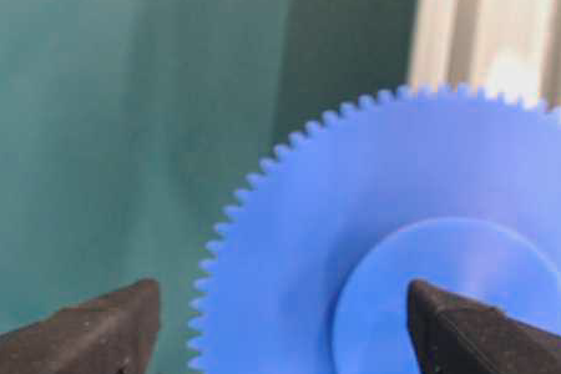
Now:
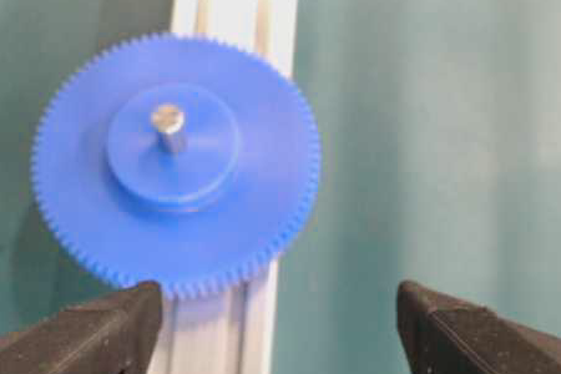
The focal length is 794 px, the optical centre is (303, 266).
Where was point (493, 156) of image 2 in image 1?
out of view
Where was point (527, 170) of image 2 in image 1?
out of view
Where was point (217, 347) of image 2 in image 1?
out of view
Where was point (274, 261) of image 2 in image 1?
out of view
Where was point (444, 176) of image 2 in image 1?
out of view
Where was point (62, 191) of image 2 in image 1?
out of view
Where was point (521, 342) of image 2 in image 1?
on the gripper
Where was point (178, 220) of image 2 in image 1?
out of view
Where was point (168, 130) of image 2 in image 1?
out of view
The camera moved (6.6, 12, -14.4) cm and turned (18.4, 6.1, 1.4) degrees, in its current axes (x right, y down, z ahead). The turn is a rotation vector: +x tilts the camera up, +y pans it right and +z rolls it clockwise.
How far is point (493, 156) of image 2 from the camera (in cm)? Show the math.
Match in image 1: out of view, so can't triangulate
Depth by eye: about 37.1 cm
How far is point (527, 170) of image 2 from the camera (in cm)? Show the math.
Match in image 1: out of view, so can't triangulate
Depth by eye: about 36.8 cm
